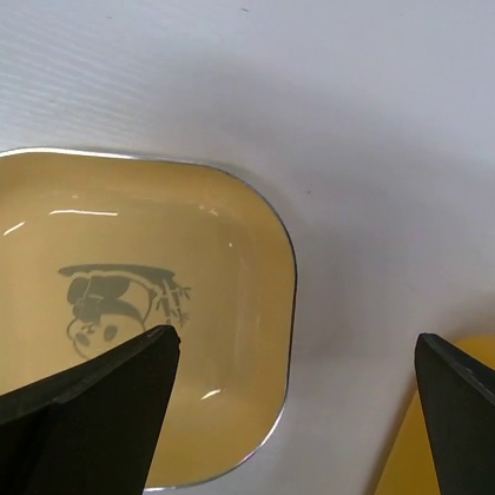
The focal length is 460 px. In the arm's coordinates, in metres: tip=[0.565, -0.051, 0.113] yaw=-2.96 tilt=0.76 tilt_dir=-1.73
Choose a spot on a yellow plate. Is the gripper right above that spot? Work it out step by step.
Yellow plate: at (70, 252)
Going straight down, the gripper lands at: (247, 291)
Offset right in the image: about -0.079 m
Offset up in the image: about 0.022 m
Image right, in the arm's axes = (cos(yaw), sin(yaw)) = (cos(-2.96), sin(-2.96)) = (-0.984, -0.181)
Image up, in the arm's axes = (-sin(yaw), cos(yaw)) = (0.181, -0.984)
Move = offset right * image right + offset up * image up = -0.079 * (-0.984, -0.181) + 0.022 * (0.181, -0.984) = (0.082, -0.007) m
Goal = tip + move = (0.565, -0.051) + (0.082, -0.007) = (0.647, -0.058) m
Distance to move = sqrt(0.082^2 + (-0.007)^2) = 0.082 m
Lined up (within 0.02 m)? 0.082 >= 0.02, so no
